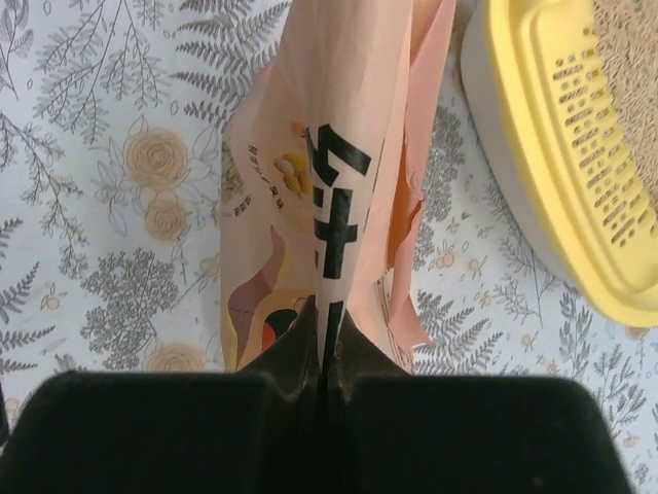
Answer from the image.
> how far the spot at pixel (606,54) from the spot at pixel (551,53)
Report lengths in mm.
134 mm
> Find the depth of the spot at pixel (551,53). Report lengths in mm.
221 mm
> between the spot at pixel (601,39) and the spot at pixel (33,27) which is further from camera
the spot at pixel (601,39)
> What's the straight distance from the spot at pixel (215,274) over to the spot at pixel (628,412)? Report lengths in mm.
412 mm
